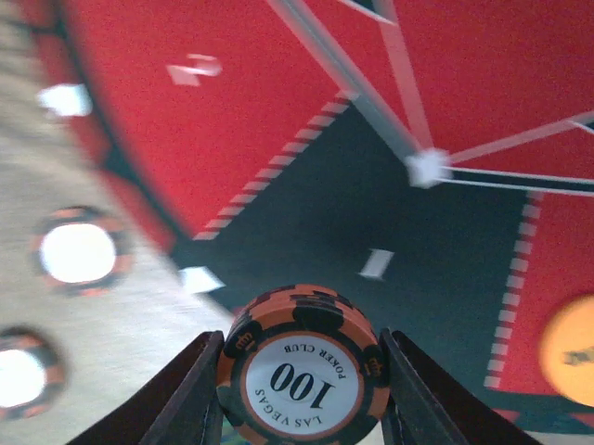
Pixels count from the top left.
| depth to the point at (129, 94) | 151 mm. |
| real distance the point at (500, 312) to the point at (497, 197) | 50 mm. |
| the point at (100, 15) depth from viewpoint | 148 mm. |
